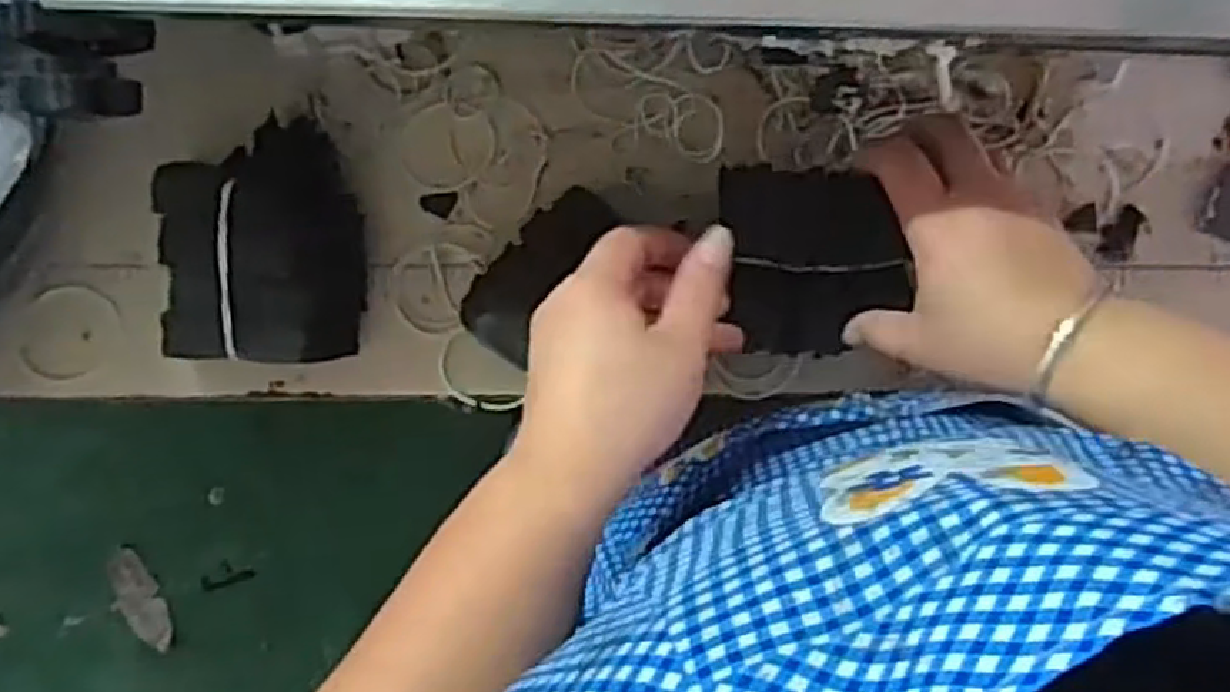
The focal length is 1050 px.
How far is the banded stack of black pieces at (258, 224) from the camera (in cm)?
50.4
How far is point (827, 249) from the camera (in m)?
0.475
